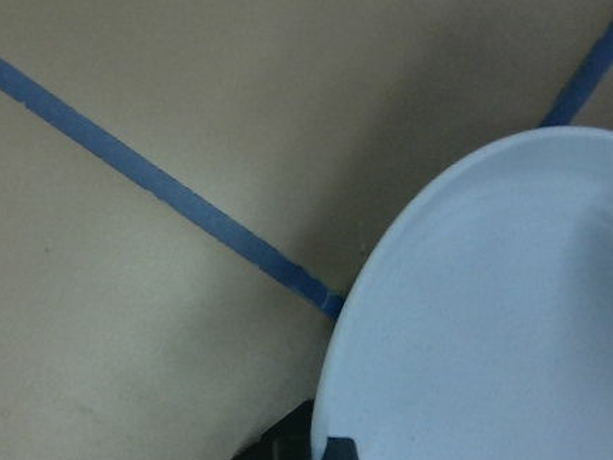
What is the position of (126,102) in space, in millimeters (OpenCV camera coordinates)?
(-71, -51, 257)

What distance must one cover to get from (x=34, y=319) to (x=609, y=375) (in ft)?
0.70

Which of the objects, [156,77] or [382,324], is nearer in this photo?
[382,324]

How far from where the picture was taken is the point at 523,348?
0.21 m

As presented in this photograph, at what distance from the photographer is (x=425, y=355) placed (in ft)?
0.66

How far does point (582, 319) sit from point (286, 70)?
0.14 metres

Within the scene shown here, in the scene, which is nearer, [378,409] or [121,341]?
[378,409]

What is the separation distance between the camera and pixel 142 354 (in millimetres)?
264

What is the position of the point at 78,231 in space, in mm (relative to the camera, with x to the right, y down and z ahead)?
(-92, 1, 259)

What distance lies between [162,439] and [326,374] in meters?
0.12

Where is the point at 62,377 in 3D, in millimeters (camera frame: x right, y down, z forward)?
(-100, 60, 262)

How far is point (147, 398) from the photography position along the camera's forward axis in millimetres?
265

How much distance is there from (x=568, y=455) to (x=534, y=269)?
0.06m

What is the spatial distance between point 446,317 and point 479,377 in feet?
0.08

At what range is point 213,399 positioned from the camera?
0.875ft

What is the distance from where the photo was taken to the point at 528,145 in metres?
0.19

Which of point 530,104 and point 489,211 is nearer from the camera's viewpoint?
point 489,211

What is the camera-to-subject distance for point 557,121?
0.27 meters

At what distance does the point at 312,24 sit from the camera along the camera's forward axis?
26.0 centimetres

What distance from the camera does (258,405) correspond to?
0.27 metres

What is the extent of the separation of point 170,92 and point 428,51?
0.10 m
